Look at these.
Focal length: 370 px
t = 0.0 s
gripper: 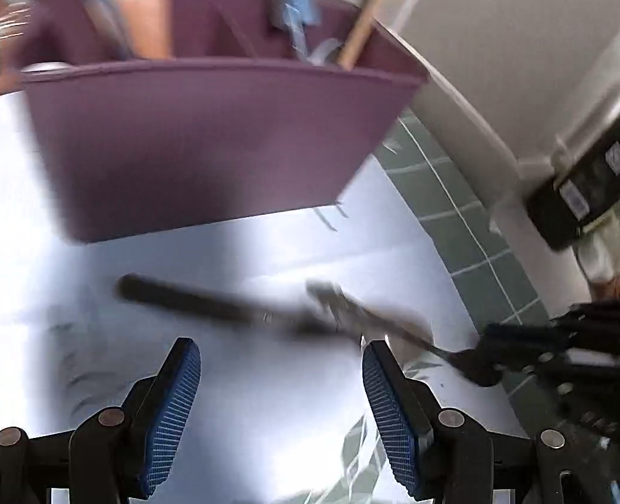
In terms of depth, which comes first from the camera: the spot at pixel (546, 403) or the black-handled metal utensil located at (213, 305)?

The black-handled metal utensil located at (213, 305)

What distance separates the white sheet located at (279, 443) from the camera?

About 0.149 metres

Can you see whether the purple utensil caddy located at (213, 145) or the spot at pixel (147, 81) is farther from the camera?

The purple utensil caddy located at (213, 145)

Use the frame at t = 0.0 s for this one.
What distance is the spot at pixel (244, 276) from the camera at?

About 0.187 metres

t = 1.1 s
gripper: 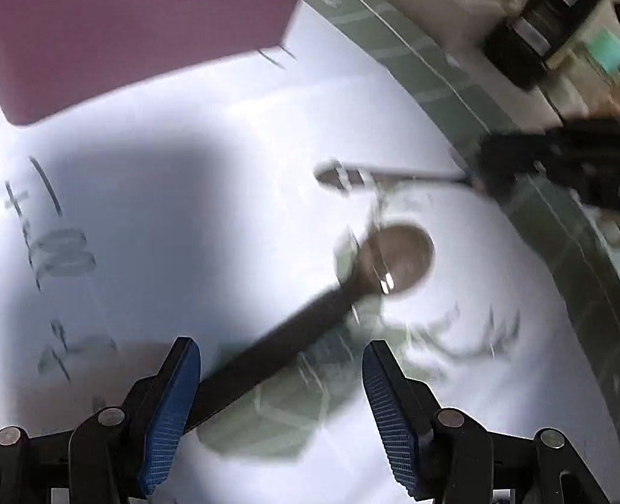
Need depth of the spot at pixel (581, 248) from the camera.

About 0.215 metres

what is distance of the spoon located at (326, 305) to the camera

About 0.146 metres

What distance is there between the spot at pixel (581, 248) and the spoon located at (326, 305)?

About 0.206 metres

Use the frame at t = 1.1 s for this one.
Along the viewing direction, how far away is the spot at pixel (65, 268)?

About 0.117 metres

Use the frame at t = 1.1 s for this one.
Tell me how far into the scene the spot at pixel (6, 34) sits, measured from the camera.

About 0.086 metres

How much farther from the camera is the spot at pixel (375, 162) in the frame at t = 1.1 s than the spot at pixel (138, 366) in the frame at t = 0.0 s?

0.044 metres

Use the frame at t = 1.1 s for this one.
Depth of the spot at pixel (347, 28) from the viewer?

About 0.244 metres

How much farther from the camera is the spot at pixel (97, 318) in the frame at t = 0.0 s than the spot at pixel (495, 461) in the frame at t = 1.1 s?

0.079 metres

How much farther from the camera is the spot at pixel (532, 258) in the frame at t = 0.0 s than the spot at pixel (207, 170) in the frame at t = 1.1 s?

0.153 metres

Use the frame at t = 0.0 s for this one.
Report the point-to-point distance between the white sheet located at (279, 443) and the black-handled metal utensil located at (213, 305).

About 0.073 metres

